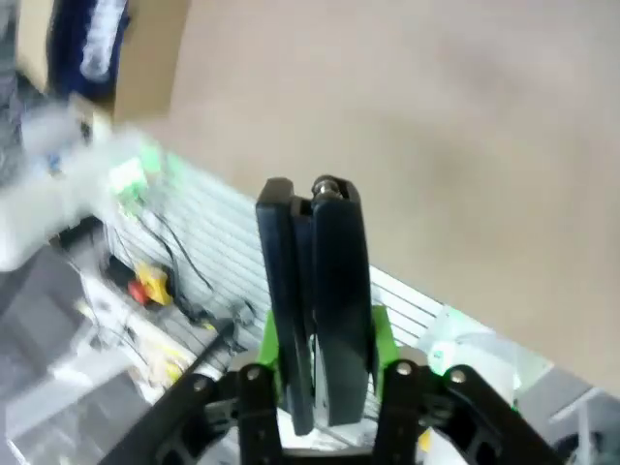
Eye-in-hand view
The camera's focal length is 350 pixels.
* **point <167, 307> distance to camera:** 81.8 cm.
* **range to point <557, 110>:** 21.8 cm.
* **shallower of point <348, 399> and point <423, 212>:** Point <348, 399>.
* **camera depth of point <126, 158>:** 62.6 cm.
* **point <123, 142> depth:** 63.0 cm.
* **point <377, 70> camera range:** 27.1 cm.
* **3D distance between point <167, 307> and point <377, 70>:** 75.7 cm.
